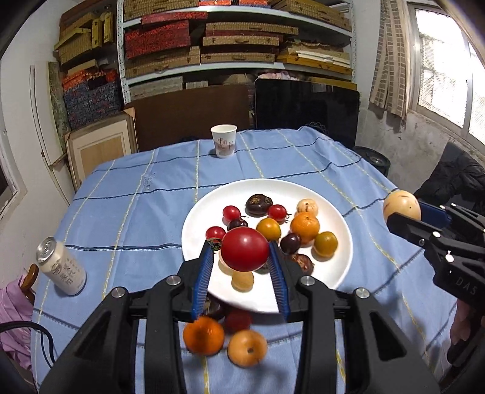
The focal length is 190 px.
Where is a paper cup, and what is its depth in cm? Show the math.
Location: (223, 141)
Endpoints: (213, 141), (235, 141)
Span in pixels = 235 − 213 = 22 px
Physical span ≈ 6.0 cm
Depth = focal length × physical span ÷ span in pixels = 190 × 6.0 ÷ 22 = 51.8 cm
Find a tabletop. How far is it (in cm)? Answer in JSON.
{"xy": [127, 218], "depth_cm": 33.2}
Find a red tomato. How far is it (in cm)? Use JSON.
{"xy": [244, 249], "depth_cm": 11.0}
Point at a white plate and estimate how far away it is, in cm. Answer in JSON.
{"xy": [342, 267], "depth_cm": 21.2}
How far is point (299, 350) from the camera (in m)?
0.16
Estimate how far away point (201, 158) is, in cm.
52.5
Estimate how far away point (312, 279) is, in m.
0.08
